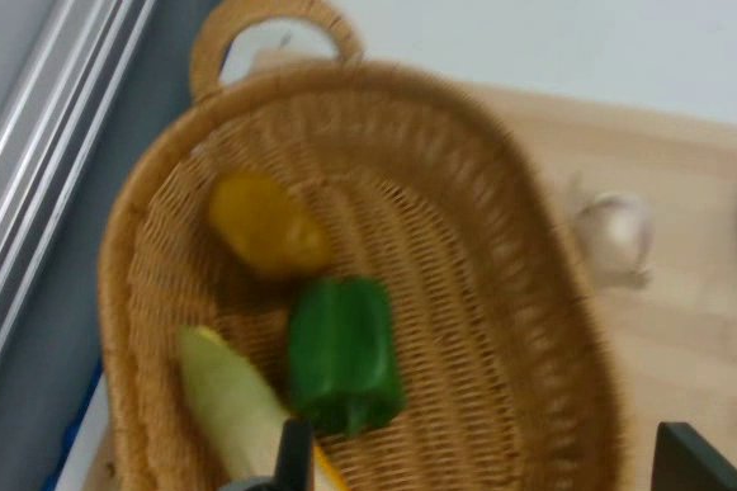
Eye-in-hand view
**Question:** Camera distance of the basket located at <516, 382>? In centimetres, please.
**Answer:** About 45.5 cm from the camera.

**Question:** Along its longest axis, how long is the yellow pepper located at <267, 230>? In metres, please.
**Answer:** Roughly 0.085 m at its longest.

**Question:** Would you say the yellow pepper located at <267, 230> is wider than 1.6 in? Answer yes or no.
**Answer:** yes

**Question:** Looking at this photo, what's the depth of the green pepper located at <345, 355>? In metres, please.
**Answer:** Approximately 0.416 m.

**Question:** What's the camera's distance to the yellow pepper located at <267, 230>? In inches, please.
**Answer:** Estimated at 18.3 in.

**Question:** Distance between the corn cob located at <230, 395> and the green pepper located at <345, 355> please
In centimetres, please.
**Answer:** About 6.7 cm apart.

